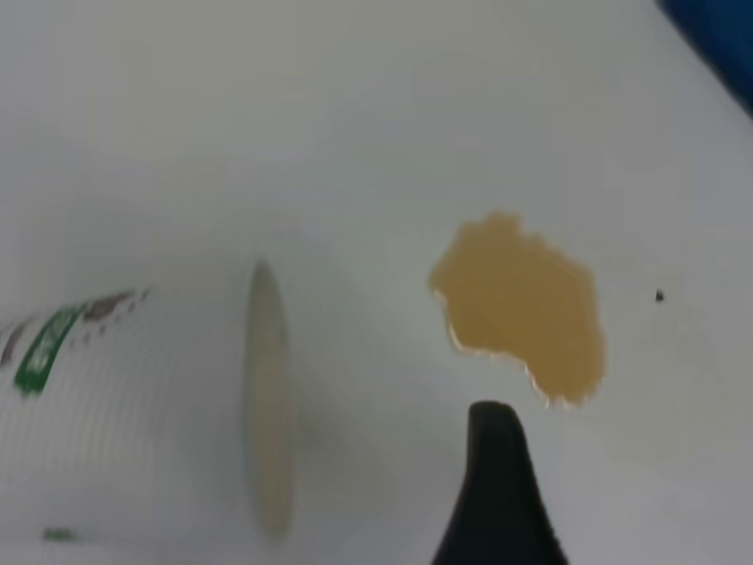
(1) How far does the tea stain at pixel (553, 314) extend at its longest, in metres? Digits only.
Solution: 0.082
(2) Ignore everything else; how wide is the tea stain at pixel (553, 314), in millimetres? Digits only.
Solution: 55
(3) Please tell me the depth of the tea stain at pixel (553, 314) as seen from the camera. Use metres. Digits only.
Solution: 0.313
